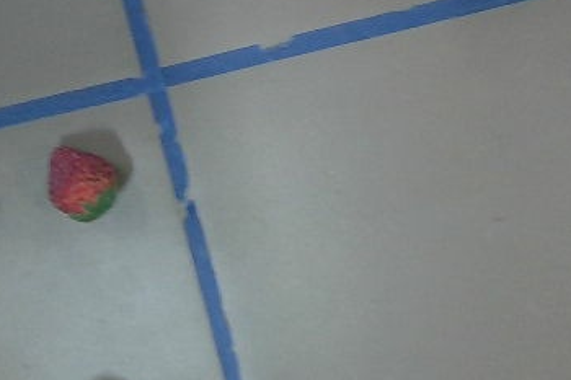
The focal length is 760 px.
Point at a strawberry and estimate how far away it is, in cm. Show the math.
Location: (85, 181)
Endpoints: (50, 177), (114, 195)
Apparent size = √((114 − 50)² + (195 − 177)²) = 66 px
Real size ≈ 3.1 cm
Depth = focal length × real size / apparent size = 760 × 3.1 / 66 = 35.7 cm
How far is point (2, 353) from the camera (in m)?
0.41
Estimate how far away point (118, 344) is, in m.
0.41
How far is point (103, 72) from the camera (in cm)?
37.0
